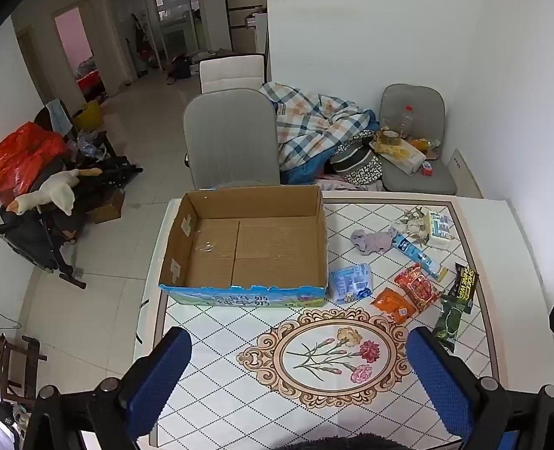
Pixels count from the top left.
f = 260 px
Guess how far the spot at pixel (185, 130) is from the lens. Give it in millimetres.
968 mm
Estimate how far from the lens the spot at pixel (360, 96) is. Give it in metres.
1.191 m
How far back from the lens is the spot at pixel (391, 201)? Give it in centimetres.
68.8 cm
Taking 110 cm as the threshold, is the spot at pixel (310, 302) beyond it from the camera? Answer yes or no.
no
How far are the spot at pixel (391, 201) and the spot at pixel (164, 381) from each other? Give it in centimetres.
72.2 cm
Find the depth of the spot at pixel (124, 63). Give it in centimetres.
329.7 cm
